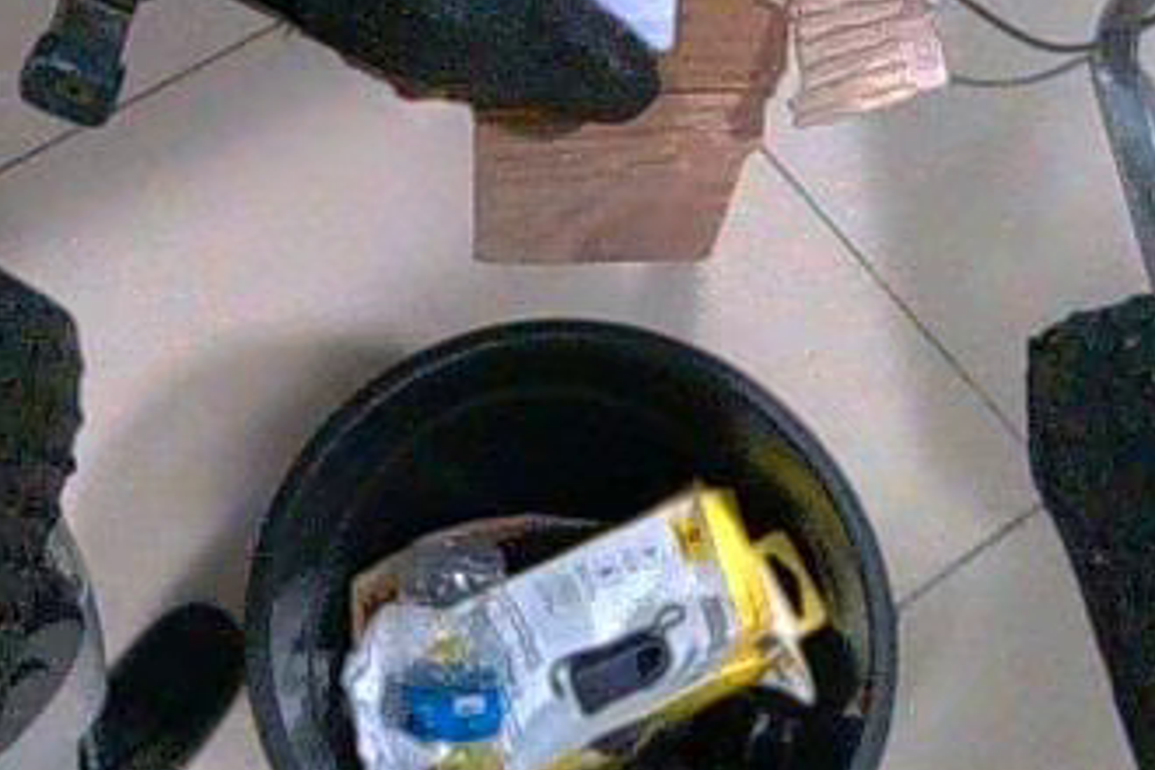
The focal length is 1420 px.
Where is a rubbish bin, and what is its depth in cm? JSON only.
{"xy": [463, 411], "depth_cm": 63.7}
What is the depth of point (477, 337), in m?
0.60
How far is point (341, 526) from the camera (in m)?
0.63
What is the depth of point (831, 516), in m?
0.57
